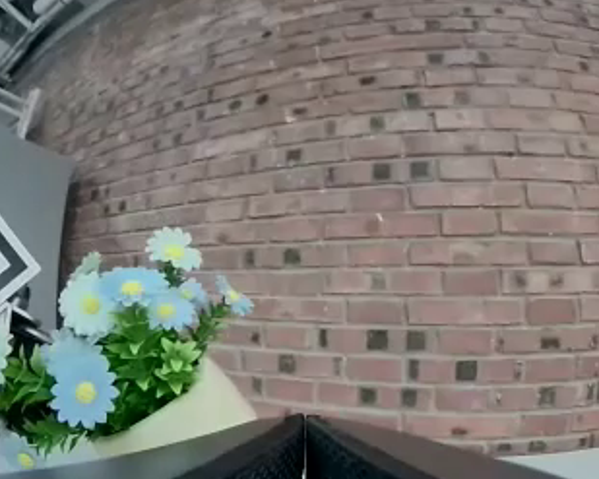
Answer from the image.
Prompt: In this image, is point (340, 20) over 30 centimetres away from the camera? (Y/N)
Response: Y.

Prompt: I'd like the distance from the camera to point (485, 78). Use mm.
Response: 579

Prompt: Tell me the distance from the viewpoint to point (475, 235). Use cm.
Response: 53.1

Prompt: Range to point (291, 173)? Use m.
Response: 0.674

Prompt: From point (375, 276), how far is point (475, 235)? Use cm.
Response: 21.9

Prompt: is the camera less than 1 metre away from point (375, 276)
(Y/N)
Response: Y.

